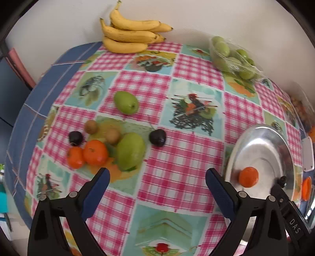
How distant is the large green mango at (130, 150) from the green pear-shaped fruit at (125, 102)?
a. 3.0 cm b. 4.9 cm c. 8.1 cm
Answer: c
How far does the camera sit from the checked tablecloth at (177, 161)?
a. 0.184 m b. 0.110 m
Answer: a
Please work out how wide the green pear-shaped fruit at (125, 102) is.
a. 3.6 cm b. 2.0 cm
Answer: a
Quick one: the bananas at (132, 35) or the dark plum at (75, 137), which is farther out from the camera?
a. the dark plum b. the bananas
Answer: b
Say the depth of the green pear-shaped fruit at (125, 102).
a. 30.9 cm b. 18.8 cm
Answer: b
